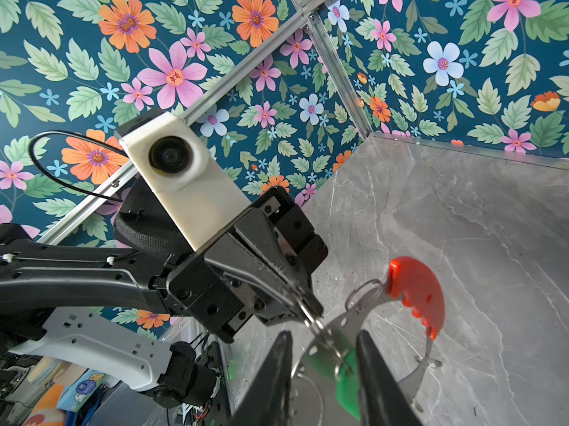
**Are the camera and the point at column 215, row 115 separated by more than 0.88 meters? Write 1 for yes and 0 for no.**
0

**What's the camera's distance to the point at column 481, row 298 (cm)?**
Roughly 32.6 centimeters.

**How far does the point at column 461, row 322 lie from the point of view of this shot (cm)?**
Approximately 32.6 centimeters.

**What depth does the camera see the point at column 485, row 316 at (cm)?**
That's 31.1 centimeters.

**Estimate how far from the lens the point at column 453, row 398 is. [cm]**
Estimated at 28.7 centimeters.

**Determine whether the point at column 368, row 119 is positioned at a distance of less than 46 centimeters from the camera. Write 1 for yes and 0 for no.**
0

